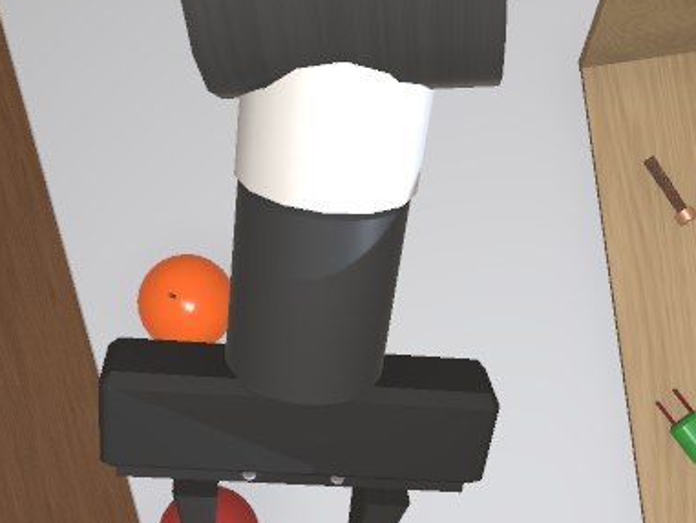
(1) In this picture, how far from the camera is the plug at column 695, row 434 (centimetres)? Number only.
Solution: 55.9
(2) How long would a straight line from the plug at column 695, row 434 to the bolt at column 671, row 192 be (centimetres)? Number only.
Solution: 14.8
(3) Could you figure out which of pixel column 324, row 277 and pixel column 658, row 278 is farther away?
Solution: pixel column 658, row 278
(4) Not the pixel distance, the real one: how far is pixel column 631, row 423 from pixel column 344, row 503 (centimetres)? Number only.
Solution: 18.6
(5) The bolt at column 671, row 192 is how far from the camera (centimetres)? Number only.
Solution: 59.6
(6) depth from camera for pixel column 631, row 423
Answer in centimetres. Number only.
Solution: 58.3
(7) Is pixel column 327, row 178 nearer than 10 cm to the camera or not? Yes or no?
Solution: No.
